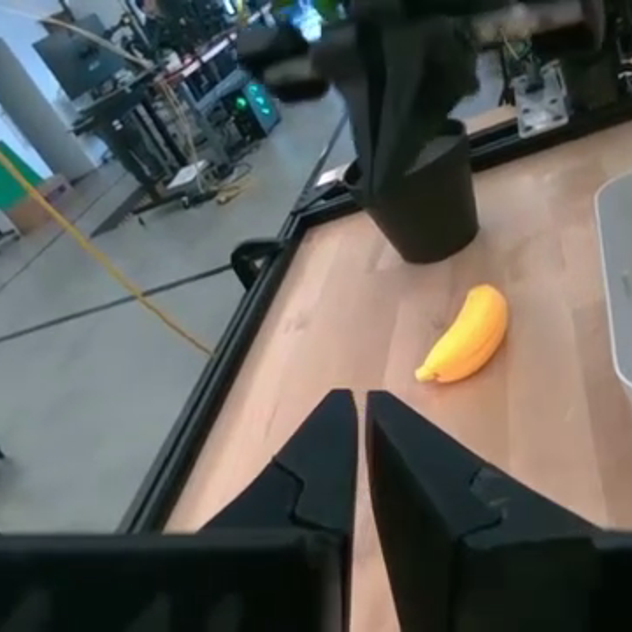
Which side should I shove the banana from, left or right, so it slides out of the frame across the closer side edge?
(1) left (2) right
1
To centre the banana, which direction would be counterproductive to pan, right or left?
(1) left (2) right
1
